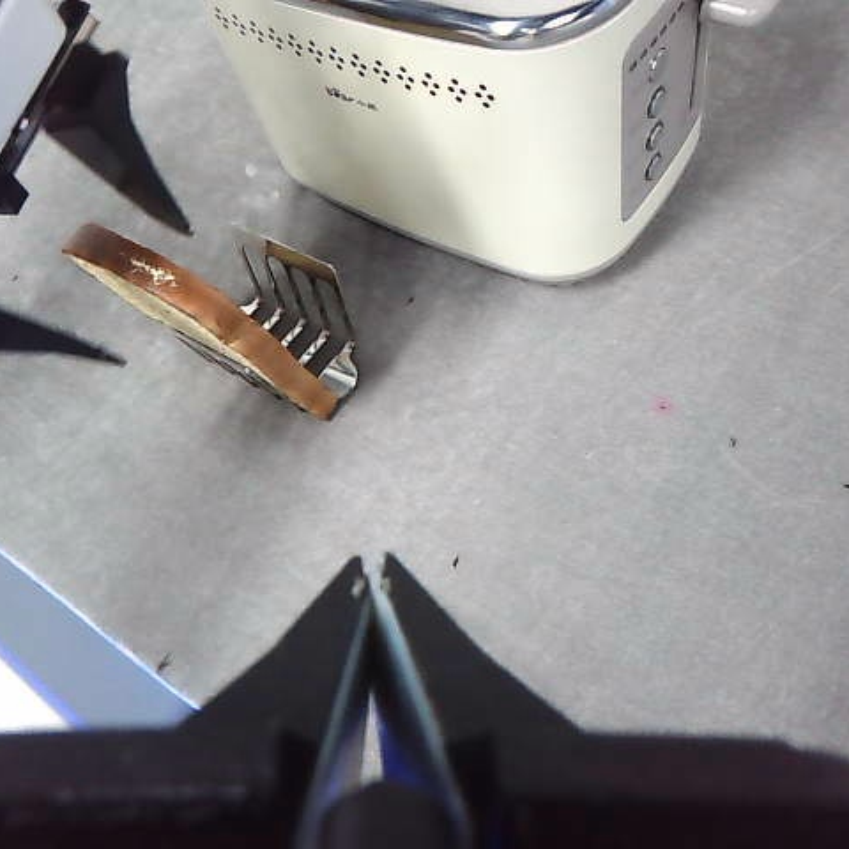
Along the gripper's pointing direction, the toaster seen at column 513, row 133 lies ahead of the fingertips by 10.5 in.
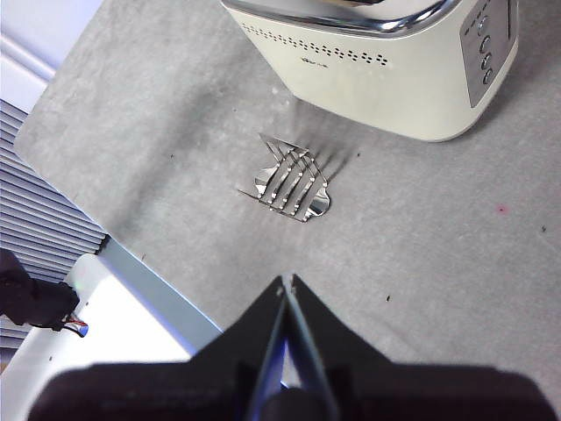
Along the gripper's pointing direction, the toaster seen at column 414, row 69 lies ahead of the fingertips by 8.6 in.
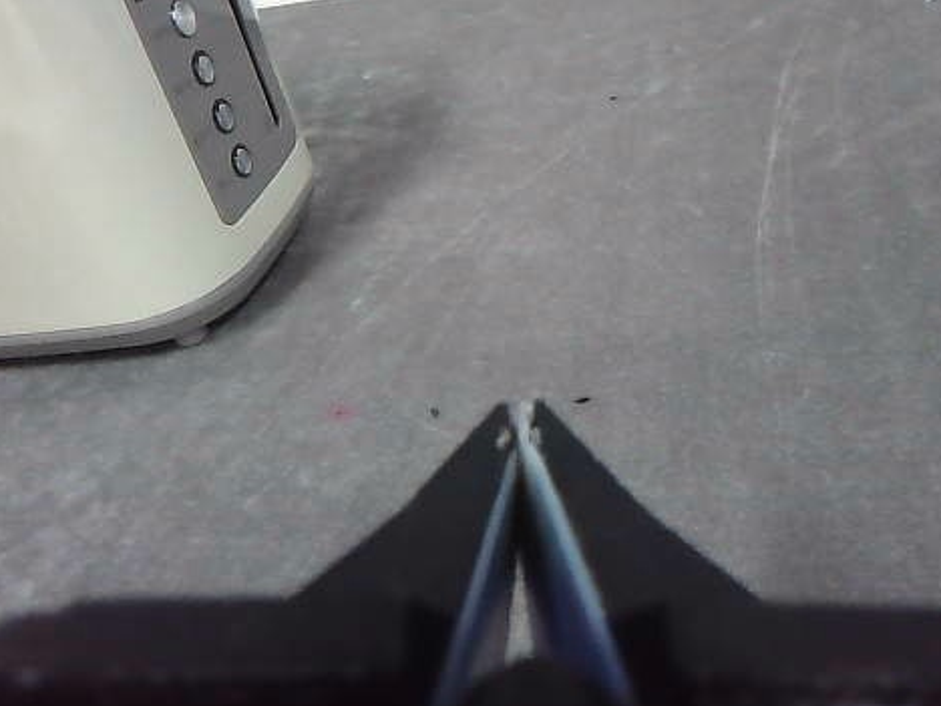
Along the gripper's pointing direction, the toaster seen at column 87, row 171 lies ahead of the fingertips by 8.4 in.
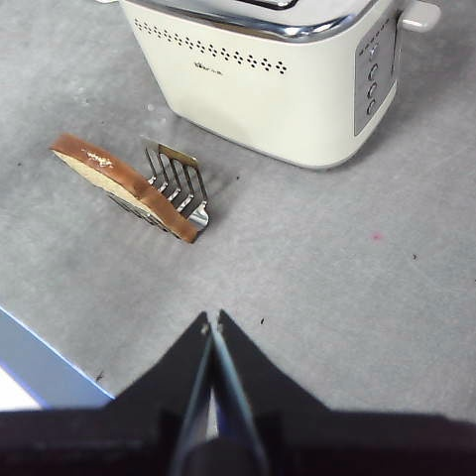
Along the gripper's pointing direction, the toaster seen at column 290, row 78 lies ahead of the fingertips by 10.8 in.
